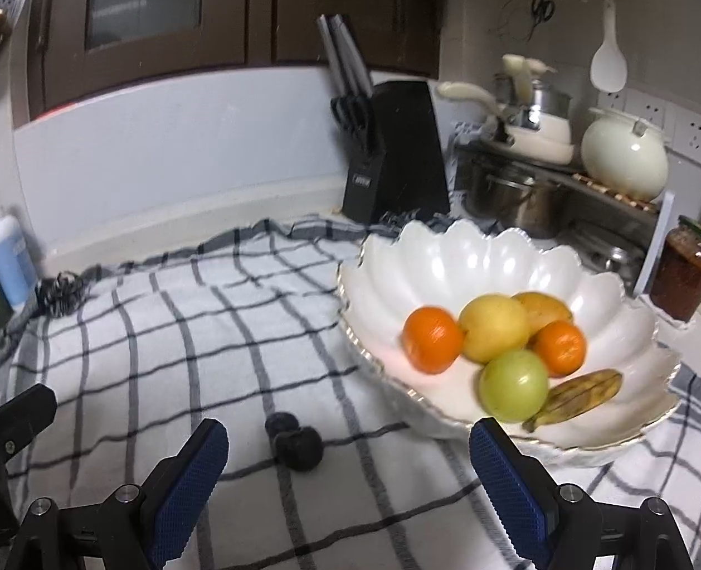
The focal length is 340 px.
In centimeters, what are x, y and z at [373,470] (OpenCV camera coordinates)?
(1.4, 11.0, 18.4)

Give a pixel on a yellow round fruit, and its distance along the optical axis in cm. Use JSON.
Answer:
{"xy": [493, 328], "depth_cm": 23.1}

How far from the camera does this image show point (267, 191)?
518 millimetres

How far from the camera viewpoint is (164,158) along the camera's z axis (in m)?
0.420

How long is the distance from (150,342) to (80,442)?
120 mm

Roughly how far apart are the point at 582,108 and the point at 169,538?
0.801m

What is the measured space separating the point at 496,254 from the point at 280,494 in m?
0.309

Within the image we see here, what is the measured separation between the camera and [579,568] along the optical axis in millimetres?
38

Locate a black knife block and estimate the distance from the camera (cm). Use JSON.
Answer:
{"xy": [393, 155], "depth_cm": 46.5}

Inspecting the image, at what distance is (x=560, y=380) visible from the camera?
24.0cm

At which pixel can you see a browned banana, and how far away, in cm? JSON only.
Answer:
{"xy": [574, 397], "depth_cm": 19.1}

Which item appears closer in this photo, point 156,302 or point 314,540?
point 314,540

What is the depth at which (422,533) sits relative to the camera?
148 millimetres

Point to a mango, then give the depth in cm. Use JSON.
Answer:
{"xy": [549, 308], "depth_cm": 26.5}

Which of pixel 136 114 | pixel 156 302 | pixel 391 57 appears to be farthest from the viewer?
pixel 391 57

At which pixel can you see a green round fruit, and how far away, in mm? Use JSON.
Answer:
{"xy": [514, 386], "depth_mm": 192}

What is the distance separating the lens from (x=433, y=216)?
1.607 feet

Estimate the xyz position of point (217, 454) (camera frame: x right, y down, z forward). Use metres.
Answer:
(-0.043, 0.053, 0.094)

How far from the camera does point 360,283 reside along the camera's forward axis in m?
0.271

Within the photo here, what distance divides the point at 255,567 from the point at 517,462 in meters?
0.145

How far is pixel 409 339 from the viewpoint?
0.241 meters

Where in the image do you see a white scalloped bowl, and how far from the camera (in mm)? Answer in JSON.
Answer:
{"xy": [482, 272], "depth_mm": 345}

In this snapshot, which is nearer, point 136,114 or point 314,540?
point 314,540
